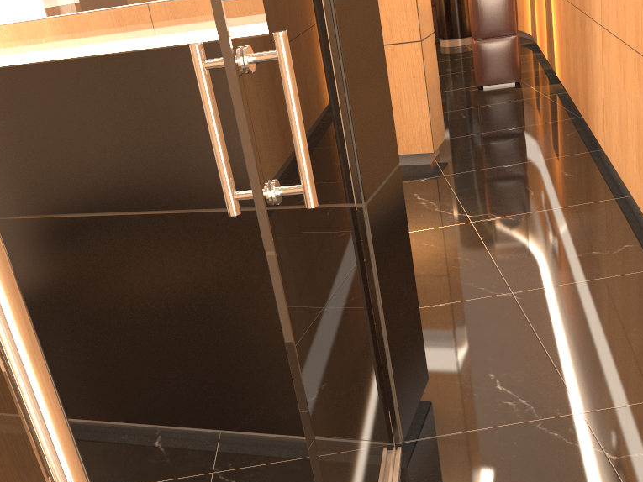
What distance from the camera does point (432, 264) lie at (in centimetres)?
399

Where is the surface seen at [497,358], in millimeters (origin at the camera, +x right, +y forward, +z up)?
(723, 3028, -483)

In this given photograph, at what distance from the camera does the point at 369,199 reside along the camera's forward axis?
227cm

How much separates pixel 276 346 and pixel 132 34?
1.10m

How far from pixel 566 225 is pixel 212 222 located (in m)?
2.46

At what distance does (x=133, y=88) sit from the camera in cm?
234

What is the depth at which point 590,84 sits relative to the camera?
5.31 metres

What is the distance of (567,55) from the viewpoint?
647 cm

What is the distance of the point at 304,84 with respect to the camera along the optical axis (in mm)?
1711

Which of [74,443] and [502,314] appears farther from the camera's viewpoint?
[502,314]

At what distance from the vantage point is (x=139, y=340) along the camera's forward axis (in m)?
2.76

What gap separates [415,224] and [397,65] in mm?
1464

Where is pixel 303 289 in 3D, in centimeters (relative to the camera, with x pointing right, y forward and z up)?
(-4, 153, -10)

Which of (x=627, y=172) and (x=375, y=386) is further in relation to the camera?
(x=627, y=172)

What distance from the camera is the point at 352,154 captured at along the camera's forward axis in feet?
7.11

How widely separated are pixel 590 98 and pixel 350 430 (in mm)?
4271

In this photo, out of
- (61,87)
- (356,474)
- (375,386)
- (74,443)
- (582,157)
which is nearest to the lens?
(74,443)

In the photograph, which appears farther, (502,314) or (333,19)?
(502,314)

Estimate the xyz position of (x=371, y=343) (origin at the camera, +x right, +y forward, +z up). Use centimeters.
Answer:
(15, 226, -31)

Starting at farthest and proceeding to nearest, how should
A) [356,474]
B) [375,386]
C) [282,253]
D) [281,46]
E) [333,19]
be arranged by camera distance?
[375,386] → [333,19] → [356,474] → [282,253] → [281,46]

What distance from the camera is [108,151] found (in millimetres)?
2469

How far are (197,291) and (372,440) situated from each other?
2.70 ft

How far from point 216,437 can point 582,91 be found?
4268 mm
